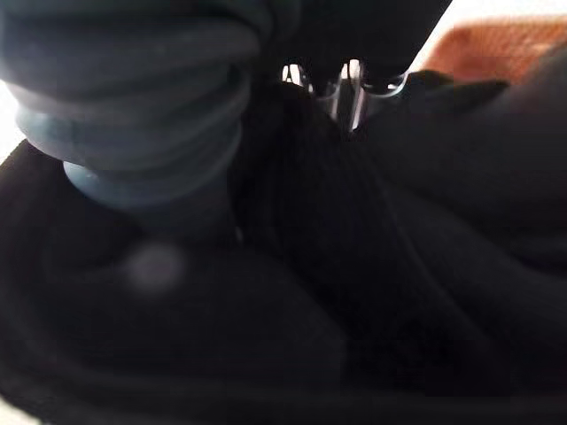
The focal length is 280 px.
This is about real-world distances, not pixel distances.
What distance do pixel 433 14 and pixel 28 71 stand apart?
0.273 feet

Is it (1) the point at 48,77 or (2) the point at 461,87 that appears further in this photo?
(2) the point at 461,87

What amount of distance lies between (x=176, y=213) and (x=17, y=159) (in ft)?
0.13

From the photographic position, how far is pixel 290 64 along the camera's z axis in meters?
0.08

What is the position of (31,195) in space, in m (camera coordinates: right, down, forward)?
(-0.055, -0.007, 0.064)

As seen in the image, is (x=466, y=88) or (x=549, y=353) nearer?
(x=549, y=353)

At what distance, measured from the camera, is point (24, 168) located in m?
0.07

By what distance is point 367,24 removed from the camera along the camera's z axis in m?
0.07

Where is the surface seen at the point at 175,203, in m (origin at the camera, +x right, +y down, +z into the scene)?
(-0.023, -0.005, 0.066)

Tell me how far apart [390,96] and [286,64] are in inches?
1.42

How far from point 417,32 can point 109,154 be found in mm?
77

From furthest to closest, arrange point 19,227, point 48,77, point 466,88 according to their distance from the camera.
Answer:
point 466,88 > point 19,227 > point 48,77

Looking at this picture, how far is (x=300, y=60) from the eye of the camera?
0.08m

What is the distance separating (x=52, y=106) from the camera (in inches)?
1.81

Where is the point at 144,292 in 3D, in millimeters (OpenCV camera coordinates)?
(-27, 14, 60)

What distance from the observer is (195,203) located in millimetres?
68

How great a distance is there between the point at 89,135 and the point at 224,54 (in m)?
0.03

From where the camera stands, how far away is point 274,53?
0.07 m

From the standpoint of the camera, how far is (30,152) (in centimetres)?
6.8

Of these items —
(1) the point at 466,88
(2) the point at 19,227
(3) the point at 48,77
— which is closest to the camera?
(3) the point at 48,77

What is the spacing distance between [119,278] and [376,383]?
57 millimetres

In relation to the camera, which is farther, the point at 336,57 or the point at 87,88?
the point at 336,57

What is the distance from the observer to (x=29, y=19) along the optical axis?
0.04m
